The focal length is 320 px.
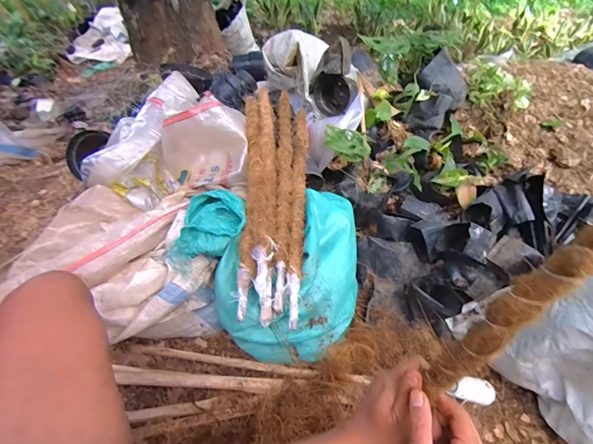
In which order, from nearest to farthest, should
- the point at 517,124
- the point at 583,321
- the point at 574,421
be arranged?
the point at 583,321
the point at 574,421
the point at 517,124

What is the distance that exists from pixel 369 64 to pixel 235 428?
1405 millimetres

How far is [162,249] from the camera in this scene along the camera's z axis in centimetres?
74.2

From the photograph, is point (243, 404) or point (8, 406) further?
point (243, 404)

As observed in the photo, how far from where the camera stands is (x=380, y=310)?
82.2cm

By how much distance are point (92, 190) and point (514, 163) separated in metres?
1.178

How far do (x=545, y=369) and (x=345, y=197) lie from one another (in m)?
0.564

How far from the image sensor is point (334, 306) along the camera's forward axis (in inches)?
27.85

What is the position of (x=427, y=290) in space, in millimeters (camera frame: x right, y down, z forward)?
(319, 167, 790)

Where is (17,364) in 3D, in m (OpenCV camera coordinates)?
(-0.350, 0.179, 0.407)

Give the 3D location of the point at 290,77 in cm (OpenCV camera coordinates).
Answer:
(-1.9, -45.6, 102.0)

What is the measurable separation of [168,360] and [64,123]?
1985 mm

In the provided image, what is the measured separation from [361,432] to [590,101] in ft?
4.058

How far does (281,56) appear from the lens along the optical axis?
0.993 m

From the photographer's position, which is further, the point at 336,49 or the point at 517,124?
the point at 517,124

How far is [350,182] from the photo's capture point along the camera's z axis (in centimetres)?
89.4

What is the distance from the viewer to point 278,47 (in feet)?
3.341

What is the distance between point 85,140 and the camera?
1.022m

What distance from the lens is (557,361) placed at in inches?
24.00

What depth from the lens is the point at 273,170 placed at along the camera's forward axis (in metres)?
0.813

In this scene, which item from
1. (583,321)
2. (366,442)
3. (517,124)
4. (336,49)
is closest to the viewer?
(366,442)

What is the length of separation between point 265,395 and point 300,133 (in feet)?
2.202

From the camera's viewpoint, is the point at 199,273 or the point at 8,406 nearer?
the point at 8,406
